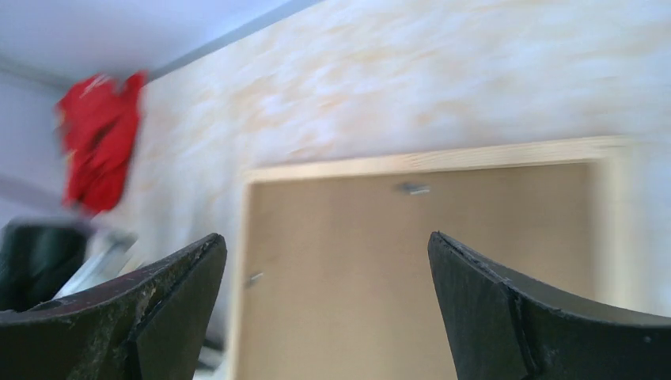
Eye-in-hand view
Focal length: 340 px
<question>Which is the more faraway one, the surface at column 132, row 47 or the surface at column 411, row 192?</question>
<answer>the surface at column 132, row 47</answer>
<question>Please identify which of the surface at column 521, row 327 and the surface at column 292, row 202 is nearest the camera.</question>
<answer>the surface at column 521, row 327</answer>
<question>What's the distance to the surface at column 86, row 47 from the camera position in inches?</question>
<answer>21.7 inches</answer>
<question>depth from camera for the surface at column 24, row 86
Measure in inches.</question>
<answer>24.3 inches</answer>
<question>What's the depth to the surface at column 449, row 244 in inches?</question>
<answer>5.0 inches</answer>
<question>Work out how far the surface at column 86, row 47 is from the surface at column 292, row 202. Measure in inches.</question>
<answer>18.8 inches</answer>
